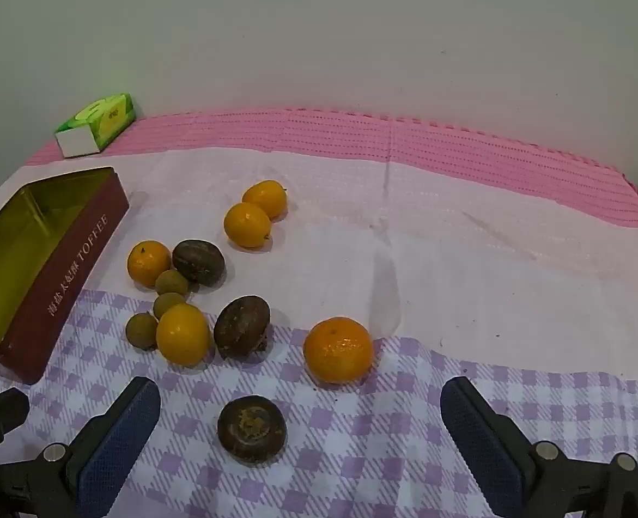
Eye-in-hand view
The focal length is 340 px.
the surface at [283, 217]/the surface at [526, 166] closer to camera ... the surface at [283, 217]
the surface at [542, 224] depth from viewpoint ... 0.314 m
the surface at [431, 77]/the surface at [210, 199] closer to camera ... the surface at [210, 199]
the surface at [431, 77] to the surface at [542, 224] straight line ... 0.265 m
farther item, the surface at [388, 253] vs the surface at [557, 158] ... the surface at [557, 158]
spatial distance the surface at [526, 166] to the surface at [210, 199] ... 0.423 m
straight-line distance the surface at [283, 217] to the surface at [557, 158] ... 0.446 m
